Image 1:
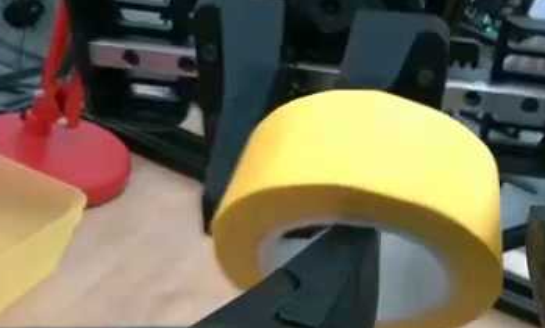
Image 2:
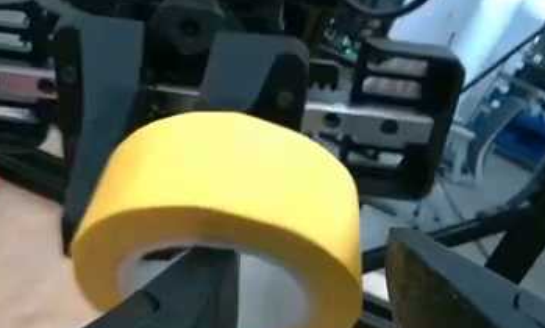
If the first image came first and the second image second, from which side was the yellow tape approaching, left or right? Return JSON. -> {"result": "right"}
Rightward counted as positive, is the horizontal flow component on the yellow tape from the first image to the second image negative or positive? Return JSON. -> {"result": "negative"}
